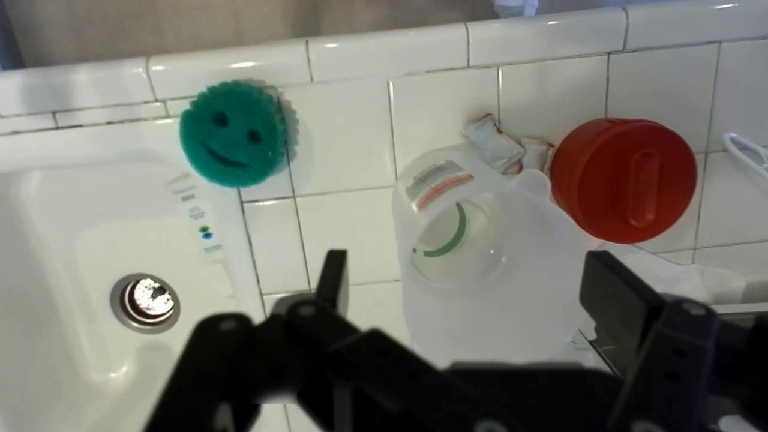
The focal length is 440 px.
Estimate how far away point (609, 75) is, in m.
0.444
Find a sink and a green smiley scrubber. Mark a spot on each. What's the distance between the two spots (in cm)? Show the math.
Sink: pixel (60, 252), depth ≈ 67.9 cm
Green smiley scrubber: pixel (234, 133), depth ≈ 40.9 cm
Gap across the image ≈ 38.3 cm
Depth gap = 67.9 - 40.9 = 27.0 cm
Distance = sqrt(gap across the image^2 + depth gap^2) = sqrt(38.3^2 + 27.0^2) = 46.9 cm
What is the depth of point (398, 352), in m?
0.092
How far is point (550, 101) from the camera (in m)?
0.450
